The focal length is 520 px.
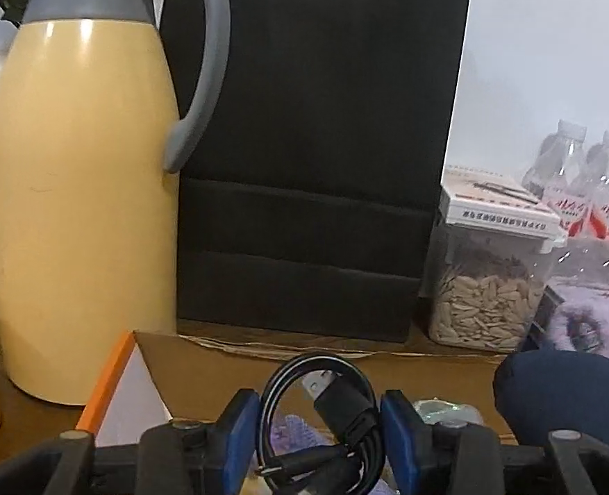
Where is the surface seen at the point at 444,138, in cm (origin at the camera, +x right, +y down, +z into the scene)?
(11.4, -9.0, 40.9)

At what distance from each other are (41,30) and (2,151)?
7.6 centimetres

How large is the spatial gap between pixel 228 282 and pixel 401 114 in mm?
208

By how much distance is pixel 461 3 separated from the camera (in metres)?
0.369

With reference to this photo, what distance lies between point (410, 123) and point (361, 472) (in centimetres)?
33.2

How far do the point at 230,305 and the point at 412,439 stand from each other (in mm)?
373

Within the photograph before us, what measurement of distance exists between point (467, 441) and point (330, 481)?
0.048m

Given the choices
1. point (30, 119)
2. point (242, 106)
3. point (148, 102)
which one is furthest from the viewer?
point (242, 106)

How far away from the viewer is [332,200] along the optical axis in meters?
0.437

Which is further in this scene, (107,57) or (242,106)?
(242,106)

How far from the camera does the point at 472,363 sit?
312mm

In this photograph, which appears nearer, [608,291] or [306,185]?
[306,185]

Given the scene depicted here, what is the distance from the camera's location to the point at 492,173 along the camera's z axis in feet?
1.774

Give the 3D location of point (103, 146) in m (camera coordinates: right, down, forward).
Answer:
(-0.115, -0.059, 0.280)

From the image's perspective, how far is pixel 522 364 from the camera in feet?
0.621

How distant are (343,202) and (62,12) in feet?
0.882

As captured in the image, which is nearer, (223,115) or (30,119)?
(30,119)

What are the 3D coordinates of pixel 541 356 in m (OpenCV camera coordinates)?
(0.096, 0.043, 0.191)

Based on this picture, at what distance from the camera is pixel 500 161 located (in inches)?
21.10

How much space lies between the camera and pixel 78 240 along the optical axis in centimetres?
29.0

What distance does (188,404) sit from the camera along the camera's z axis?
0.313 metres

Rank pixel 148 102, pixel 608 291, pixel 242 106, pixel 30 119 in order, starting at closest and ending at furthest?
pixel 30 119
pixel 148 102
pixel 242 106
pixel 608 291

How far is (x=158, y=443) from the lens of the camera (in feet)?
0.294
